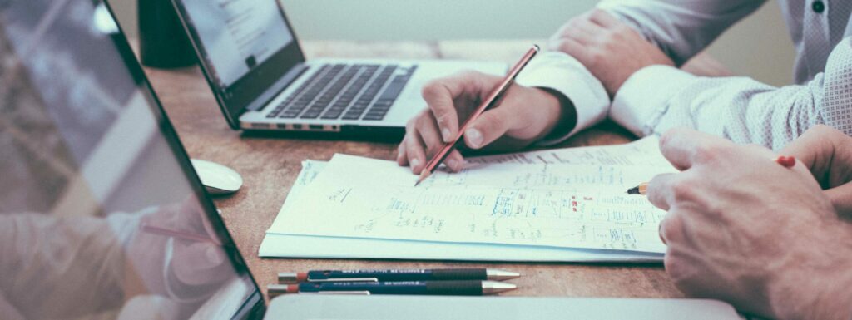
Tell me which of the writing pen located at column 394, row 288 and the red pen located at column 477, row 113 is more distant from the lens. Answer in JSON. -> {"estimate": "red pen"}
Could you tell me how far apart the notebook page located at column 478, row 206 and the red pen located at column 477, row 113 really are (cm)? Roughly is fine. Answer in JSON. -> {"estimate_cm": 11}
